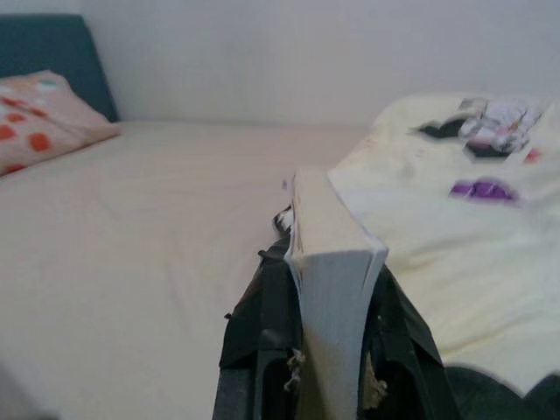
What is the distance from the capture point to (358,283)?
0.221 ft

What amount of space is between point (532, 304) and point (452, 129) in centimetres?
51.4

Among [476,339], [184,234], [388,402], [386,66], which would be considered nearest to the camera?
[388,402]

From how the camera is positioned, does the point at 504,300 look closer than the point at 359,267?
No

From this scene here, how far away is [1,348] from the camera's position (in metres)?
0.376

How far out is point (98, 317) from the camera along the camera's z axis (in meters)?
0.399

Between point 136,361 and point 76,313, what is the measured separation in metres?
0.128

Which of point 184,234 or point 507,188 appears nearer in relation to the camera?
point 507,188

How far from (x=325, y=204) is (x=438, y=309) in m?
0.175

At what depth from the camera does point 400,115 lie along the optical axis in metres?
0.756

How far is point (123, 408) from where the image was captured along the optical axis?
0.291m

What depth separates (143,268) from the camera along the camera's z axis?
0.475m

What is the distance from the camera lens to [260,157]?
0.824 metres

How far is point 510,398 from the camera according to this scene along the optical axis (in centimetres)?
17.6

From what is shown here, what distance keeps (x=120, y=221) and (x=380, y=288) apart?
0.622 metres

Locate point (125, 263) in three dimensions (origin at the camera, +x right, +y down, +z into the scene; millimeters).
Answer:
(-216, 82, 490)

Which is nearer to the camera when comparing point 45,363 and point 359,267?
point 359,267

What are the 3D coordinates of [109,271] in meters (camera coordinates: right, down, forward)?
(-0.232, 0.091, 0.478)

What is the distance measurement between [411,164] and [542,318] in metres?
0.347

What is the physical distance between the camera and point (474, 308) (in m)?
0.224

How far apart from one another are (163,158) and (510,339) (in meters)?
0.865

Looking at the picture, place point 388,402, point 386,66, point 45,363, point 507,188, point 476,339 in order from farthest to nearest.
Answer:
point 386,66 → point 507,188 → point 45,363 → point 476,339 → point 388,402

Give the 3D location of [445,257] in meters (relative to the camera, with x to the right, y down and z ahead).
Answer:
(0.126, 0.041, 0.271)
